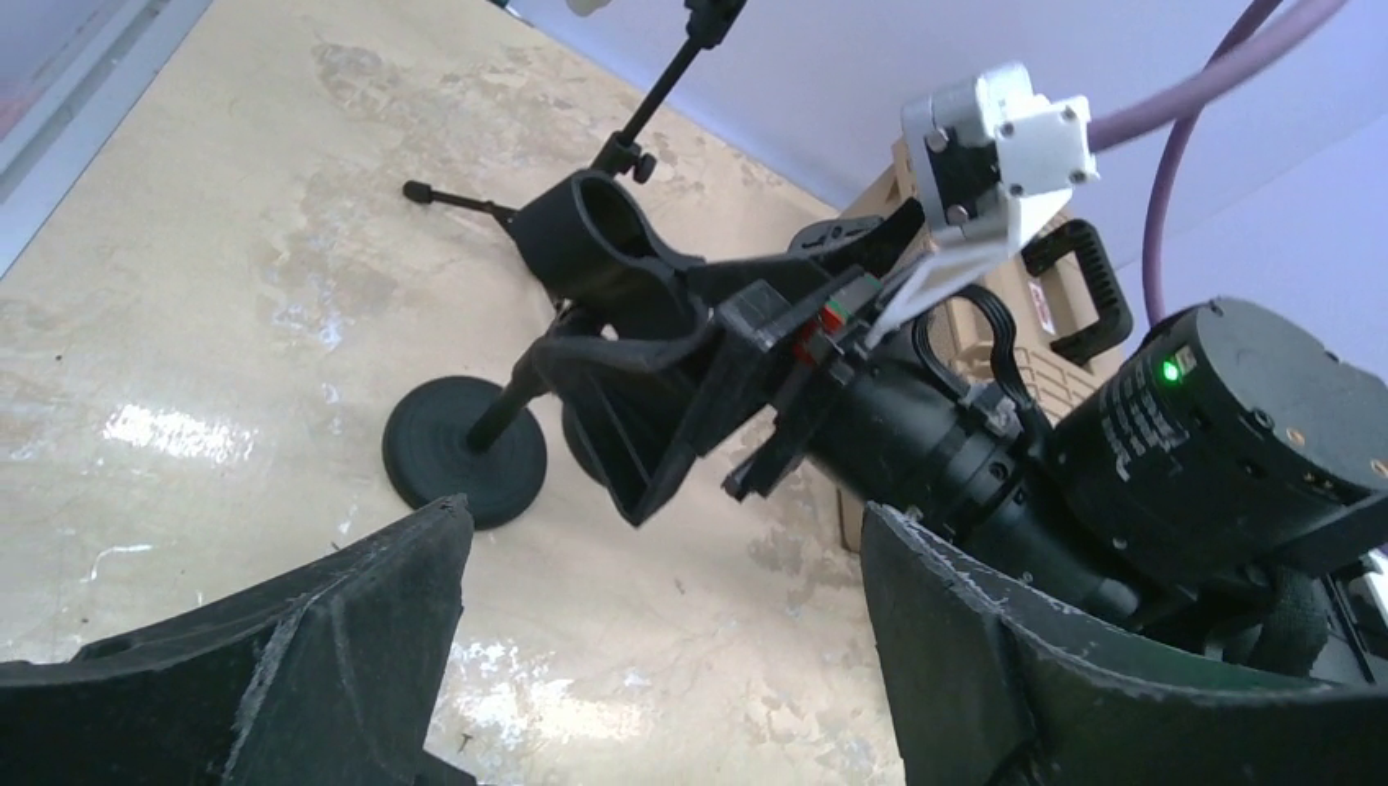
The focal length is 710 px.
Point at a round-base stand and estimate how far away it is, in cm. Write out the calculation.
Position in the image: (436, 467)
Opposite edges: (388, 423), (543, 476)
Apparent size = √((543 - 388)² + (476 - 423)²) = 164 px
Real size ≈ 10.7 cm
Distance from the camera = focal length · real size / apparent size = 710 · 10.7 / 164 = 46.3 cm
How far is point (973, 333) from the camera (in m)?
0.578
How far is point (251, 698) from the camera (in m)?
0.074
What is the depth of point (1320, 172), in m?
0.890
